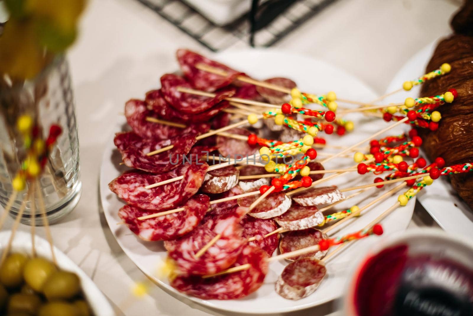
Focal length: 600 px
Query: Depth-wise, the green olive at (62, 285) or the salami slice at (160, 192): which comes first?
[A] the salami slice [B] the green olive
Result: B
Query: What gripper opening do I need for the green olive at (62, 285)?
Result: 2.2 cm
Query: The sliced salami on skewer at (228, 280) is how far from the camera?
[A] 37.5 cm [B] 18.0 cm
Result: A
